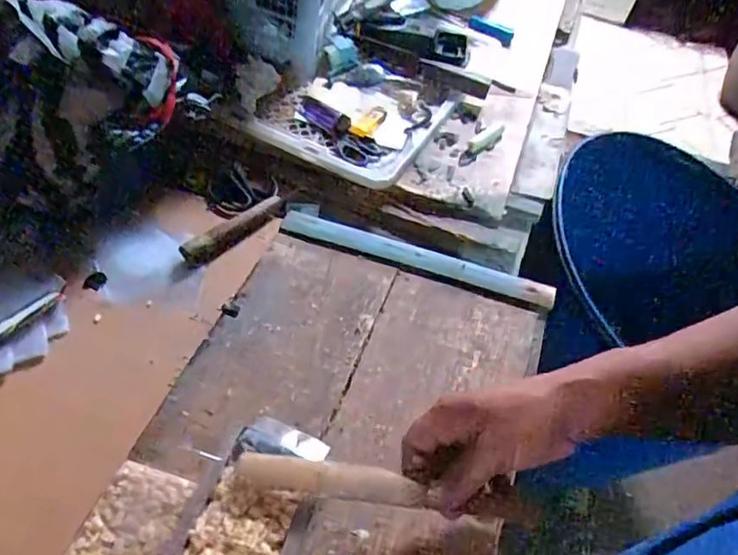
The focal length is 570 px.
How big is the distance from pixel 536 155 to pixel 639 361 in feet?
1.841

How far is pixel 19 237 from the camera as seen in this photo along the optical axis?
0.632m

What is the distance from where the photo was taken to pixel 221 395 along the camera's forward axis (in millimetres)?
516

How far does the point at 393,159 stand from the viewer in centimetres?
81.0

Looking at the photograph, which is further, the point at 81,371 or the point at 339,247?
the point at 339,247

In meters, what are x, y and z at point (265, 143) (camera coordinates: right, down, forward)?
(-0.144, -0.185, 0.796)

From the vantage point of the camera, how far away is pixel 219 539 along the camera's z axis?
40.2cm

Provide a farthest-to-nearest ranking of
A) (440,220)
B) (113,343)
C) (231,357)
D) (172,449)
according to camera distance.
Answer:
(440,220), (113,343), (231,357), (172,449)

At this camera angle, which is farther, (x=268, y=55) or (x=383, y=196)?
(x=268, y=55)

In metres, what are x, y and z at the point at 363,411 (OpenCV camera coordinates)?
(-0.005, 0.123, 0.524)

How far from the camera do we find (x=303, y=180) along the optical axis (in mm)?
789

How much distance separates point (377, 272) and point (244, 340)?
0.559ft

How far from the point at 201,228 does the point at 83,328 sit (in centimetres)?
20.4

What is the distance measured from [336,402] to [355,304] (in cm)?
12.2

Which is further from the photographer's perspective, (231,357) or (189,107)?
(189,107)

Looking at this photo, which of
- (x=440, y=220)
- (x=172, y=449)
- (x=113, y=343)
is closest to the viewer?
(x=172, y=449)

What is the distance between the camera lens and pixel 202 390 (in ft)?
1.689

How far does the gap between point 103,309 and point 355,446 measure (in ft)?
1.057

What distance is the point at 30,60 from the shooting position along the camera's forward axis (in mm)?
594

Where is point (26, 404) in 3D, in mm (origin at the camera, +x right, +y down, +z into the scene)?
(-339, 125, 556)

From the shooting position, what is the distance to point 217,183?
0.753 metres

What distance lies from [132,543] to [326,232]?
37.9cm

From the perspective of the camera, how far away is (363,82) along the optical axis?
2.968ft
